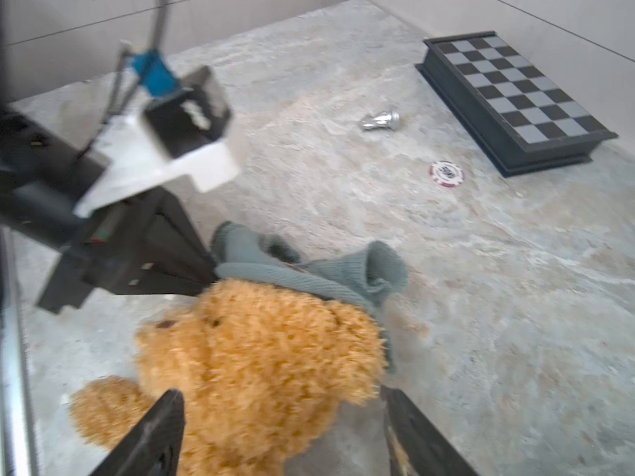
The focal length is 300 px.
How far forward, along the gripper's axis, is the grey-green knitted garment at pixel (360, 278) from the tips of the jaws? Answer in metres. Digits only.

0.119

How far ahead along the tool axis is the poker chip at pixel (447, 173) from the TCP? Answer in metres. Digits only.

0.307

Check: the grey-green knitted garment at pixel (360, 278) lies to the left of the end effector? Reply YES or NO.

NO

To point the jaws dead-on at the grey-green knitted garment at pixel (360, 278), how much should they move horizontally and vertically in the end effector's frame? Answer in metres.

0.062 to the right / 0.037 down

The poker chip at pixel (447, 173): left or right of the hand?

right

